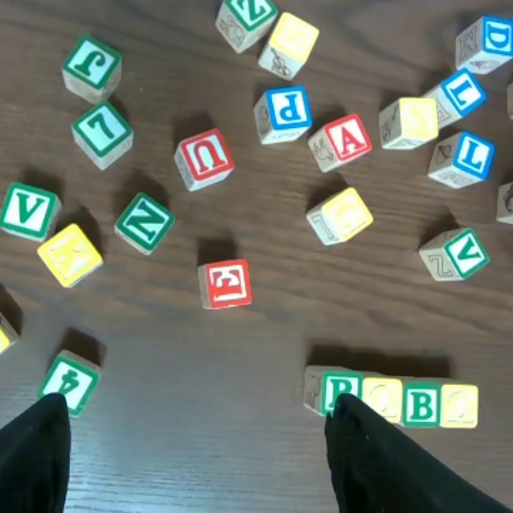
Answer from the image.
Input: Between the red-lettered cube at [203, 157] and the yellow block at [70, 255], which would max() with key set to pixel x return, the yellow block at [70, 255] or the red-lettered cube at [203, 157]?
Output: the red-lettered cube
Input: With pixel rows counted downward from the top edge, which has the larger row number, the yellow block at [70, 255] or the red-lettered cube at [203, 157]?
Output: the yellow block
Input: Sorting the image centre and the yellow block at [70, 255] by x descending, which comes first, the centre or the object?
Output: the centre
